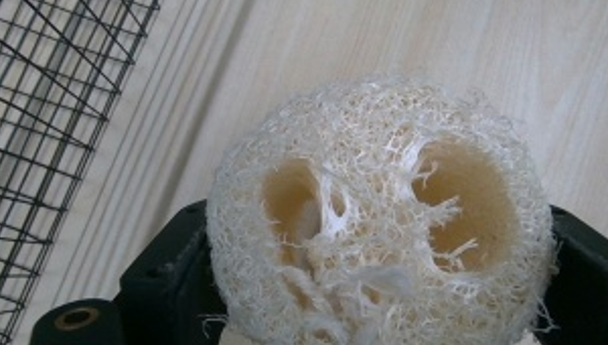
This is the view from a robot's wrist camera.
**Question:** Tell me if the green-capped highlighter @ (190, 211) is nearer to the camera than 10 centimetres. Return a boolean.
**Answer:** not in frame

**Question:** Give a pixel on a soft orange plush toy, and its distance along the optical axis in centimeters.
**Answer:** soft orange plush toy not visible

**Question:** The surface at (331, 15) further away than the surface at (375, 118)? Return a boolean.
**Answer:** true

